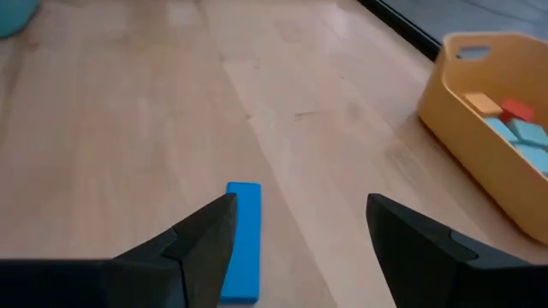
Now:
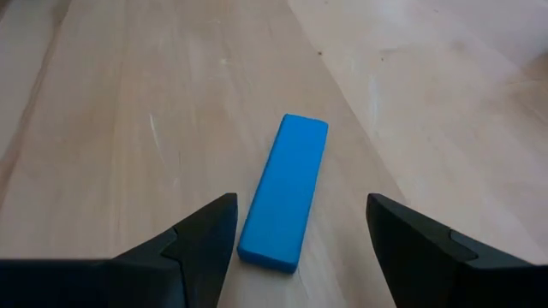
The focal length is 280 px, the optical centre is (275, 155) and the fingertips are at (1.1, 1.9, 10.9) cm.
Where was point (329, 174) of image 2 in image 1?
[265, 227]
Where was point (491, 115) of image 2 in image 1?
[371, 167]
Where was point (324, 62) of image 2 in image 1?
[250, 125]
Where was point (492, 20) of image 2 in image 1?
[378, 88]
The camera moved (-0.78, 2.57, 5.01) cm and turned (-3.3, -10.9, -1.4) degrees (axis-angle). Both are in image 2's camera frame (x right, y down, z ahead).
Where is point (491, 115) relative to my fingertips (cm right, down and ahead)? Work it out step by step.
Same point in image 1: (371, 167)
Lens distortion: small
With the camera's turn undone = (371, 167) rotated by (3.3, 10.9, 1.4) degrees = (435, 154)
Disparity in x = 435 - 491 = -56 px
Pixels from centre = 435 - 275 = 160 px
Depth = (focal length * move right - pixels from centre * move ahead) / disparity = (280 * (-0.78) - 160 * 5.01) / (-56) = (-218.4 - 801.6) / (-56) = -1020 / (-56) = 18.2 cm
Right of the camera ≈ 14.3 cm
Down from the camera ≈ -2.7 cm
From the fingertips = (right, down, depth) - fingertips = (14.3, -2.7, 18.2) - (1.1, 1.9, 10.9) = (13.2, -4.6, 7.3) cm
Between the fingers? no
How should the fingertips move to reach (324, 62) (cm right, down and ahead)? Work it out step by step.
Same point in image 1: (250, 125)
Lens distortion: small
With the camera's turn undone = (250, 125) rotated by (3.3, 10.9, 1.4) degrees = (304, 109)
Disparity in y = 109 - 62 = 47 px
Pixels from centre = 109 - 155 = -46 px
Depth = (focal length * move down - pixels from centre * move ahead) / disparity = (280 * 2.57 - (-46) * 5.01) / 47 = (719.6 - (-230.46)) / 47 = 950.06 / 47 = 20.2 cm
Right of the camera = (x - centre x) * depth / focal length = (324 - 275) * 20.2 / 280 = 3.5 cm
Down from the camera = (y - centre y) * depth / focal length = (62 - 155) * 20.2 / 280 = -6.7 cm
From the fingertips = (right, down, depth) - fingertips = (3.5, -6.7, 20.2) - (1.1, 1.9, 10.9) = (2.4, -8.6, 9.3) cm
Between the fingers? no
